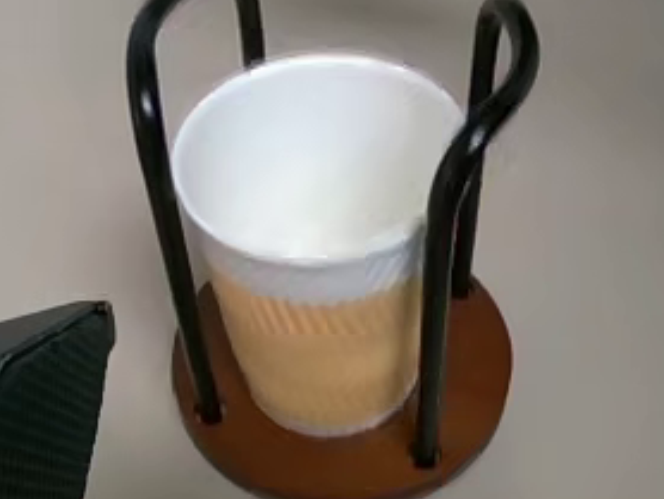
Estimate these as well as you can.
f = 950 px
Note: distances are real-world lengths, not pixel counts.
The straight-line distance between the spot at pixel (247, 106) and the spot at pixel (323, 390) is 8 centimetres.
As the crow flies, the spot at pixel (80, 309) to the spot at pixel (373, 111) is 16 centimetres.
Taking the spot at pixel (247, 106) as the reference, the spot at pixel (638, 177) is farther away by 10 centimetres.
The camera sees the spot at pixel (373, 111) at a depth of 25 centimetres.
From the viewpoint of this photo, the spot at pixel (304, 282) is 22 centimetres away.
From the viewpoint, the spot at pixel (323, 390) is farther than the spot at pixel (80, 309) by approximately 15 centimetres.
